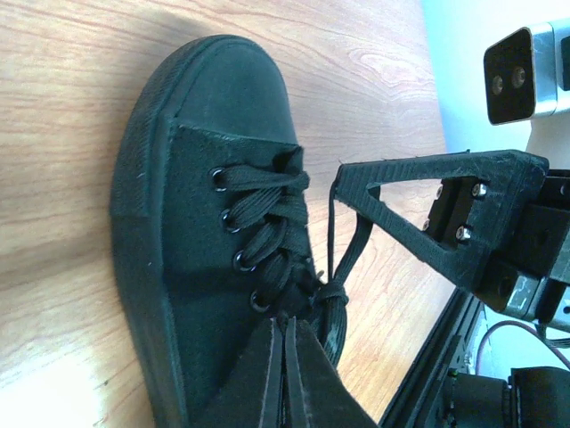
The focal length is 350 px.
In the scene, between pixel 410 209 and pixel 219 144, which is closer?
pixel 219 144

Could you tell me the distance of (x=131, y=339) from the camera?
138 mm

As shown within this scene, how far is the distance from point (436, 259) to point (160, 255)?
0.120 meters

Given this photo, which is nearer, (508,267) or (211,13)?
(508,267)

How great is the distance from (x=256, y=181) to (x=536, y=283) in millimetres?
118

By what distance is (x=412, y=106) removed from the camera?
0.464 m

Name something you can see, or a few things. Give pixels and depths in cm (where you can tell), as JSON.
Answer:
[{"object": "shoe", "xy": [197, 205], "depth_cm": 12.9}, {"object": "knot", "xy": [334, 291], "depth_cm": 15.1}, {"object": "thin lace strand", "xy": [329, 232]}]

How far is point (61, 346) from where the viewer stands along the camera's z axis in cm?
11.9

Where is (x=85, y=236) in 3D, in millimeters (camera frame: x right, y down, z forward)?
(-73, 8, 129)

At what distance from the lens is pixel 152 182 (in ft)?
0.406

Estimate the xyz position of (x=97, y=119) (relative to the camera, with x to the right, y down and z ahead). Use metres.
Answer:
(-0.073, -0.039, 0.138)

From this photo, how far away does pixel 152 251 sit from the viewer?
0.402 feet

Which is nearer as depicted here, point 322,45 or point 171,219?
point 171,219

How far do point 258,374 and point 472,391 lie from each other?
42.4 cm

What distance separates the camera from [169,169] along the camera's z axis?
0.412ft

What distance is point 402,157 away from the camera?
16.06 inches

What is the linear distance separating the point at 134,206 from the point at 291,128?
7.9cm

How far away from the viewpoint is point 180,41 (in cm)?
17.4
